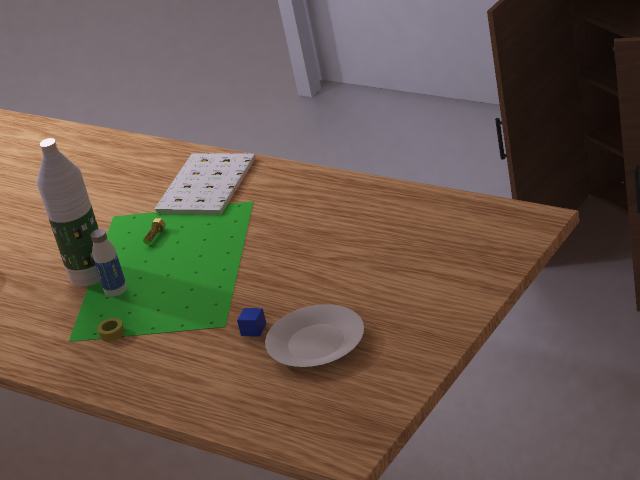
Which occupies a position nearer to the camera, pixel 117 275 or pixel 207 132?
pixel 117 275

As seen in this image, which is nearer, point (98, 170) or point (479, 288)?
point (479, 288)

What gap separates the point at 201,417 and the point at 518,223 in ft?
2.46

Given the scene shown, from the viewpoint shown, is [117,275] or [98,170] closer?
[117,275]

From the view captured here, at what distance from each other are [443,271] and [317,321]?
0.26 m

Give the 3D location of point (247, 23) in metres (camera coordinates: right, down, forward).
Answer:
(-0.260, -0.776, 5.478)

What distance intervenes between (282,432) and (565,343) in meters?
1.26

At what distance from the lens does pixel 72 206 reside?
9.719 feet

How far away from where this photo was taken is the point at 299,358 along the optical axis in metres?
2.73

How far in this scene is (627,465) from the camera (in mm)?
3277

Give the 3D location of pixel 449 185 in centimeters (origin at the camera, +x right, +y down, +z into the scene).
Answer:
(36.7, -15.5, 433.4)

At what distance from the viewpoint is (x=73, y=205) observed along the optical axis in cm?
296.2

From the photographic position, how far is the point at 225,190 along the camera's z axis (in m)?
3.25

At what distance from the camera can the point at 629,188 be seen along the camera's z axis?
11.508ft

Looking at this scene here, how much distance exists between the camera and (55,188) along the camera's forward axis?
115.51 inches

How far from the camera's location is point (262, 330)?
2824 mm

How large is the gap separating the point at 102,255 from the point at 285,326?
1.347 feet
